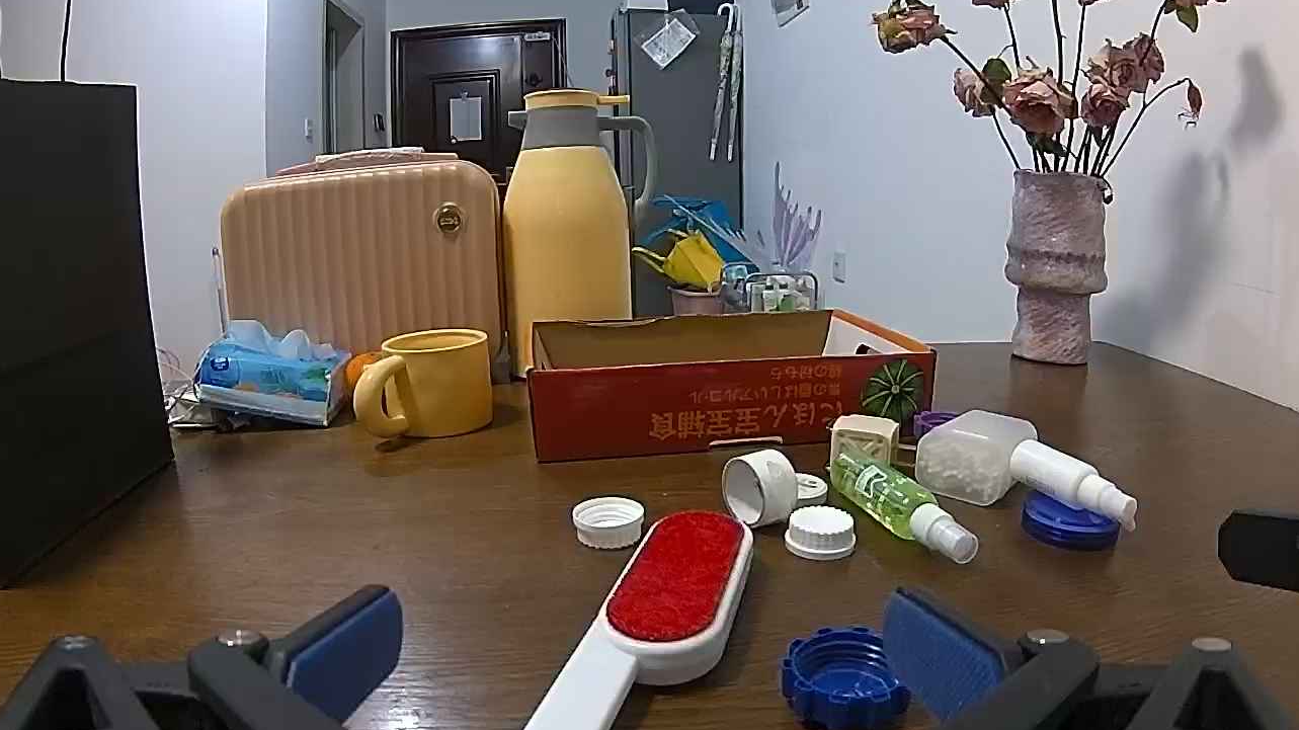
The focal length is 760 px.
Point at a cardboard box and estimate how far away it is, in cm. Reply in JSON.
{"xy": [673, 382], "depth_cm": 55.8}
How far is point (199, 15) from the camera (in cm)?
238.1
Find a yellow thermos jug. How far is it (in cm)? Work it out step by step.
Position in the image: (566, 217)
Opposite edges: (503, 229), (631, 237)
Apparent size = sqrt((631 - 503)^2 + (237 - 229)^2) = 128 px
True size ≈ 13.8 cm
Distance from the camera = focal length * true size / apparent size = 760 * 13.8 / 128 = 81.9 cm
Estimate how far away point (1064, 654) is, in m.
0.084
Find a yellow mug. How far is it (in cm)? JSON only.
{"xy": [436, 373], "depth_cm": 61.4}
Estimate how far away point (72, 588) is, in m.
0.354
